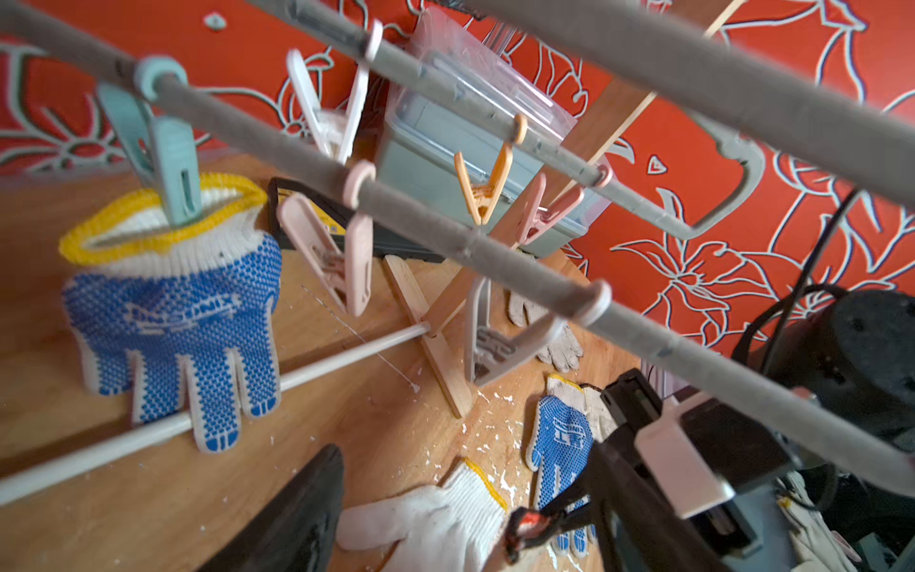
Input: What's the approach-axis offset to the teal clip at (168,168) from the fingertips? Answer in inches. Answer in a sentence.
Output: In the pointing direction, the distance still to close between the jaws and the teal clip at (168,168) is 2.8 inches.
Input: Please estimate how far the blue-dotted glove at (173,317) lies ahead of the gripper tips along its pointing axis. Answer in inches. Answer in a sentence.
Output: The approach-axis offset between the TCP and the blue-dotted glove at (173,317) is 3.7 inches.
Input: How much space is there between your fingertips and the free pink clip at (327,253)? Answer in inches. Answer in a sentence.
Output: Distance from the claw tips to the free pink clip at (327,253) is estimated at 3.7 inches.
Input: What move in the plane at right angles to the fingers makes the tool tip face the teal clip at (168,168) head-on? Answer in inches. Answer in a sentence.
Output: To aim the arm at the teal clip at (168,168), jog it 4.7 inches left and 2.6 inches up.
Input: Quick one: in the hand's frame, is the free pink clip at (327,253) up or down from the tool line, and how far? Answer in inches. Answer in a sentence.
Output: The up/down offset of the free pink clip at (327,253) from the tool axis, in the tool frame, is 1.3 inches up.
